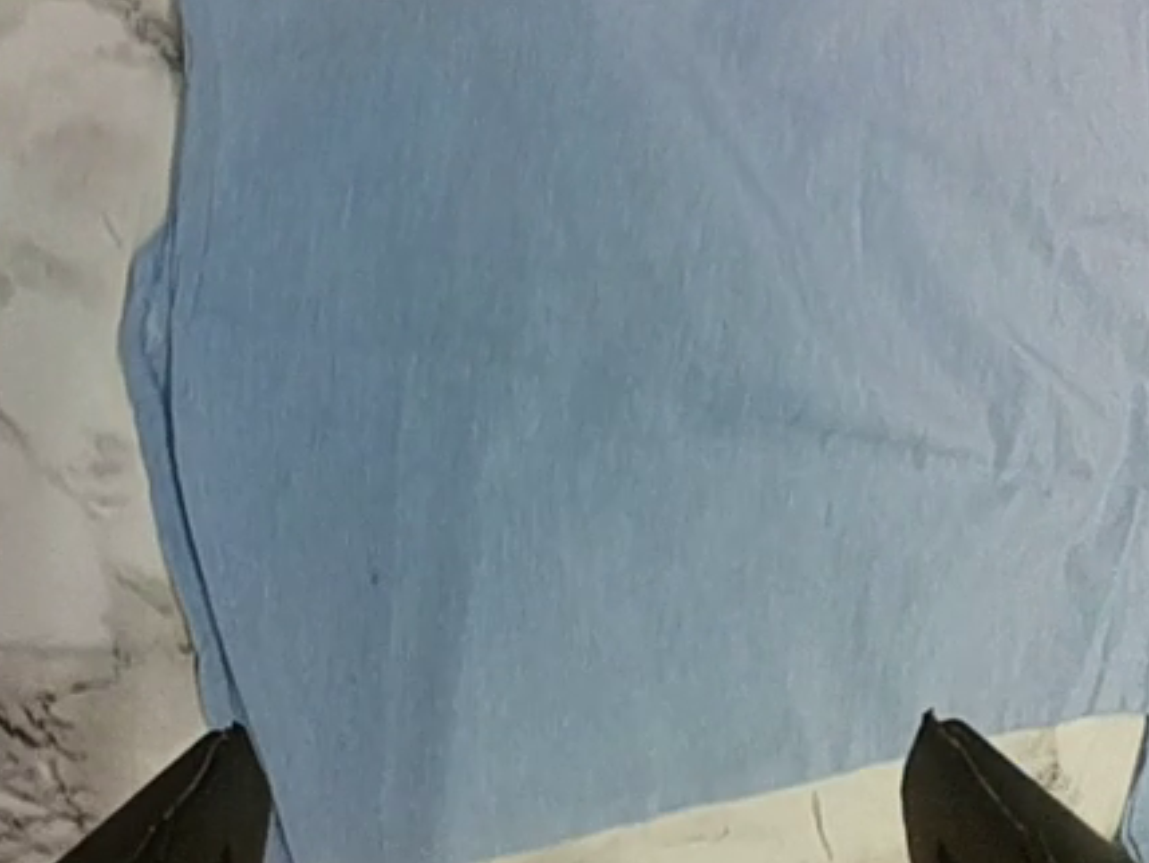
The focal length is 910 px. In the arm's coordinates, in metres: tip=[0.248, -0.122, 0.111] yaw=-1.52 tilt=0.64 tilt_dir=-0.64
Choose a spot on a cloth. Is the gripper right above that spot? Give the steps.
Cloth: at (753, 290)
Spot straight below the gripper: (383, 585)
Gap right in the picture: about 0.096 m
Gap up in the picture: about 0.065 m
Picture right, in the arm's axes = (cos(yaw), sin(yaw)) = (cos(-1.52), sin(-1.52)) = (0.051, -0.999)
Picture up, in the arm's axes = (-sin(yaw), cos(yaw)) = (0.999, 0.051)
Move = gap right * picture right + gap up * picture up = 0.096 * (0.051, -0.999) + 0.065 * (0.999, 0.051) = (0.070, -0.093) m
New position = tip + move = (0.248, -0.122) + (0.070, -0.093) = (0.318, -0.215) m
Length of the move = sqrt(0.070^2 + (-0.093)^2) = 0.116 m
Lined up (within 0.02 m)? 0.116 >= 0.02, so no
